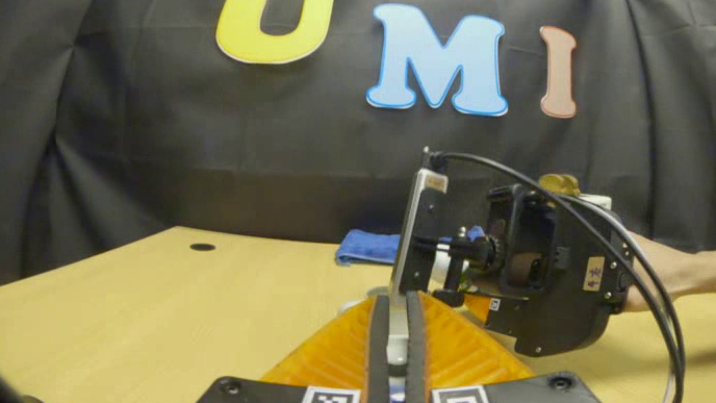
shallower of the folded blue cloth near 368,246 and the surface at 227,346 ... The surface at 227,346
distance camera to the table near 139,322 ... 324 millimetres
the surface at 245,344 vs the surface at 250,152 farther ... The surface at 250,152
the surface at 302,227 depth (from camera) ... 808 millimetres
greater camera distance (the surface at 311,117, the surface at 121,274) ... The surface at 311,117
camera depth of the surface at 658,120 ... 702 millimetres
